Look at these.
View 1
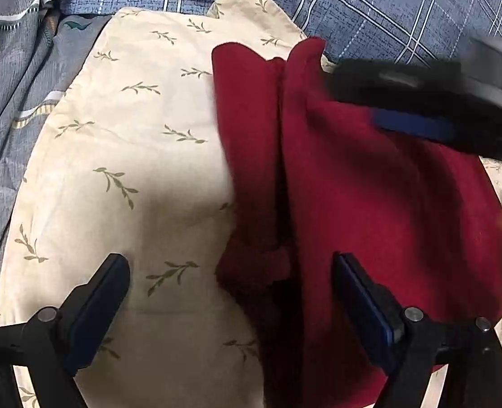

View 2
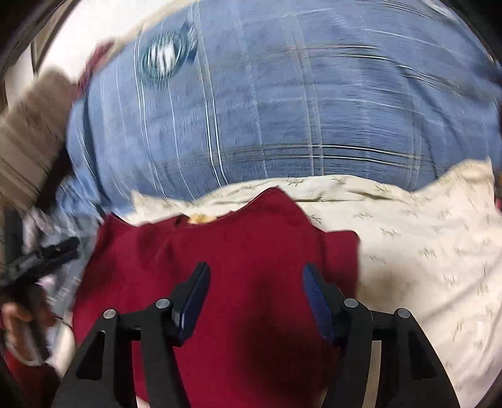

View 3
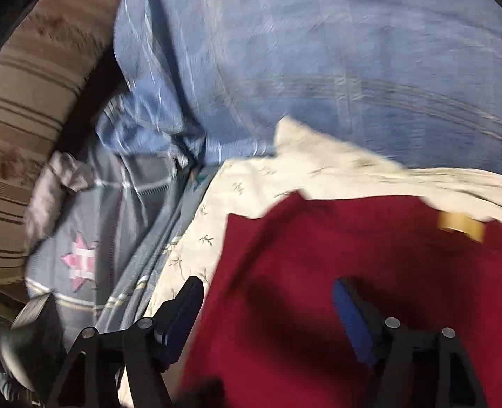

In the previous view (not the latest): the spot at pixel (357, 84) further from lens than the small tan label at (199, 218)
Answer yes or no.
no

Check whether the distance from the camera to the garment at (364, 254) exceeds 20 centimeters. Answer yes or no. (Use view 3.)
no

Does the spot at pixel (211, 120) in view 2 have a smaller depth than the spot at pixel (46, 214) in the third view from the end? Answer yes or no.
no

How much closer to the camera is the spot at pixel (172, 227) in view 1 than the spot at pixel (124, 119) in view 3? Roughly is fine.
20 centimeters

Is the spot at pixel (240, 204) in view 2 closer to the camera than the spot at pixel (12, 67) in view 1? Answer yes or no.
no

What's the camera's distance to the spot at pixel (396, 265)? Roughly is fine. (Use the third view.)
about 12 centimeters

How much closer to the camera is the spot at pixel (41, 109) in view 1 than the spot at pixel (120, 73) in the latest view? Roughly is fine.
18 centimeters

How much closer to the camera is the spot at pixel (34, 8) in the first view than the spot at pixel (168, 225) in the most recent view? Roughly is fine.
16 centimeters

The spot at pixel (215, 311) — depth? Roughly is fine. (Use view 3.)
about 14 centimeters

